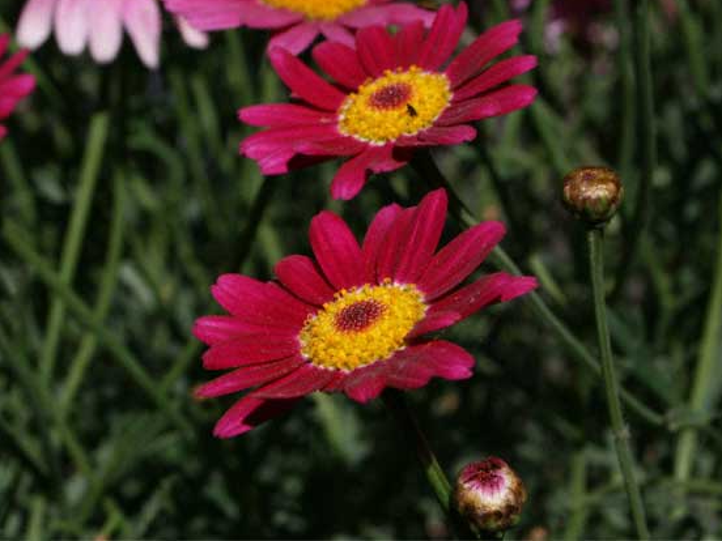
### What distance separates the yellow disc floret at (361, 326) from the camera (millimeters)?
Measured from the camera, the yellow disc floret at (361, 326) is 269 mm away.

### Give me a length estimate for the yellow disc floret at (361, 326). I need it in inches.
Measured along its longest side, the yellow disc floret at (361, 326) is about 0.7 in.

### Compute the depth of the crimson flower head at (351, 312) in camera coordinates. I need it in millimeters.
The distance between the lens and the crimson flower head at (351, 312) is 273 mm.

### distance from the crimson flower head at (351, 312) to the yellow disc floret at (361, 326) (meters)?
In the real scene, the crimson flower head at (351, 312) and the yellow disc floret at (361, 326) are separated by 0.005 m, point to point.

